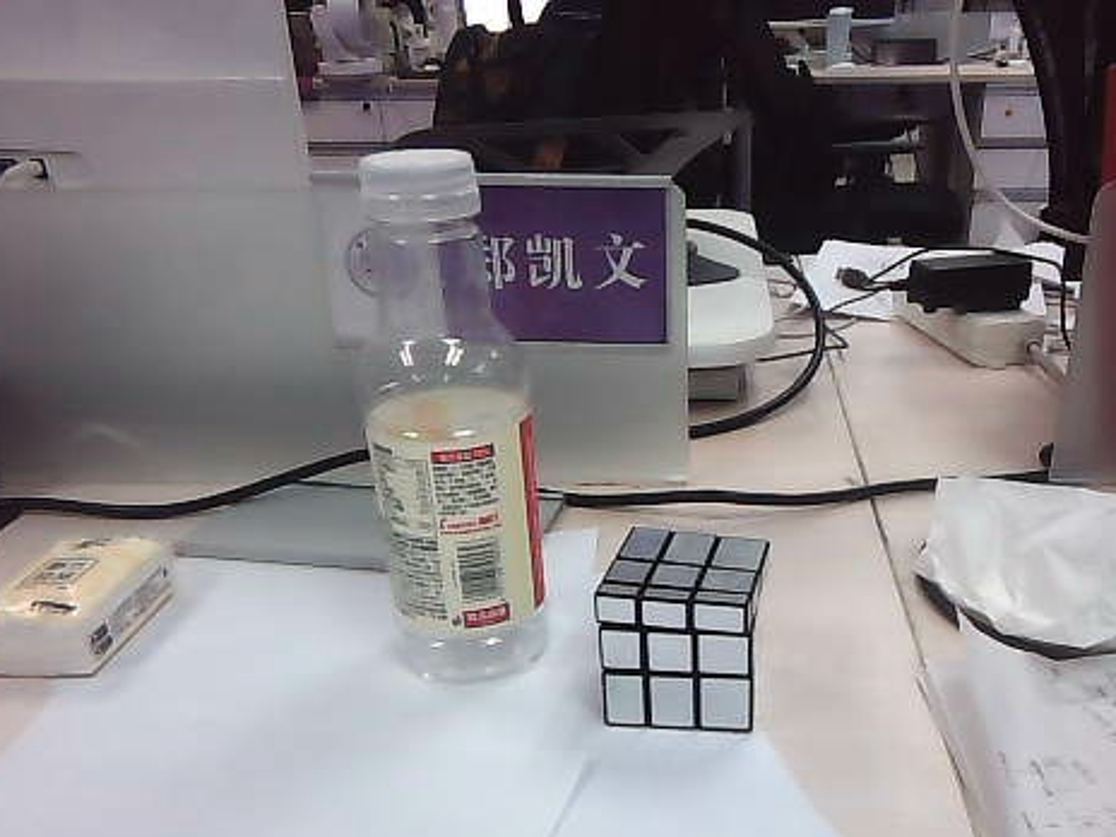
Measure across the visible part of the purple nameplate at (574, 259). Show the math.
True span: about 7.7 cm
Opposite edges: (574, 188), (574, 340)
Span in the image = 340 - 188 = 152 px
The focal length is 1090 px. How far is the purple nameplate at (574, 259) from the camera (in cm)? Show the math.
Distance = focal length * true span / span in the image = 1090 * 7.7 / 152 = 55.2 cm
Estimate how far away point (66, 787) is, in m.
0.396
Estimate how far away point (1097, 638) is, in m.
0.444
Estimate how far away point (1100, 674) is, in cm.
44.7
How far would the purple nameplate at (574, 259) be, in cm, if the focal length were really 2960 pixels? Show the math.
Distance = focal length * true span / span in the image = 2960 * 7.7 / 152 = 149.9 cm
